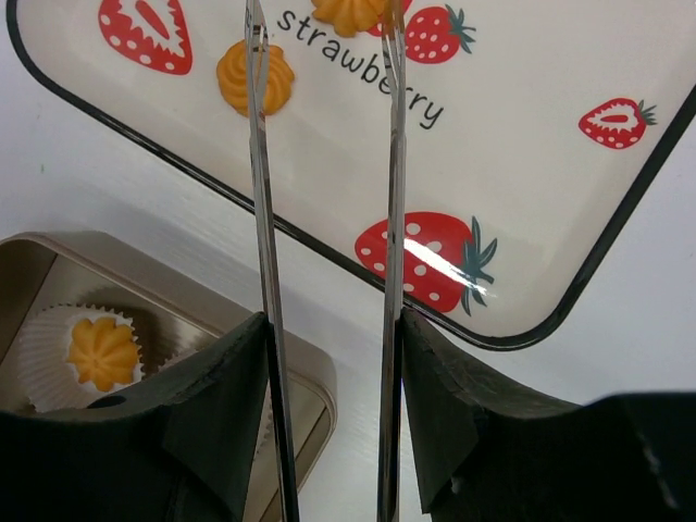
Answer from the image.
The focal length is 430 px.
Tell me the distance from the camera to the spot at pixel column 238, row 355.
(A) 0.062 m (B) 0.101 m
(B) 0.101 m
Tell me the distance from the camera to the spot at pixel column 506, row 266.
(A) 0.513 m (B) 0.260 m (C) 1.013 m (D) 0.132 m
(B) 0.260 m
Tell me the distance from the camera to the spot at pixel column 488, row 15.
(A) 0.134 m (B) 0.246 m
(B) 0.246 m
Tell me the distance from the camera to the spot at pixel column 572, row 59.
(A) 0.250 m (B) 0.538 m (C) 0.116 m
(A) 0.250 m
